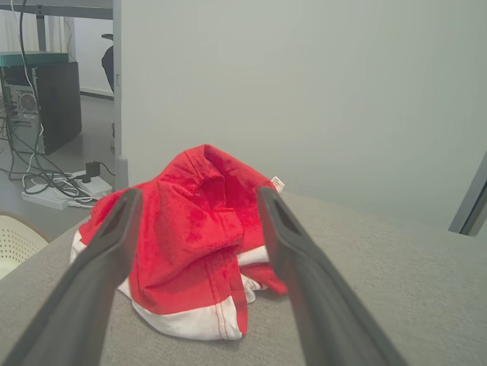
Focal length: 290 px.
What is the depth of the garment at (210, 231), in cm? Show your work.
Physical size: about 17.9 cm
Edge pixels: (194, 338), (223, 152)
Size in pixels = sqrt((223 - 194)^2 + (338 - 152)^2) = 188 px
Depth = focal length * physical size / size in pixels = 290 * 17.9 / 188 = 27.6 cm
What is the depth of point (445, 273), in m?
0.334
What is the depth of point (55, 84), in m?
1.588
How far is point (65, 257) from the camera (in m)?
0.335
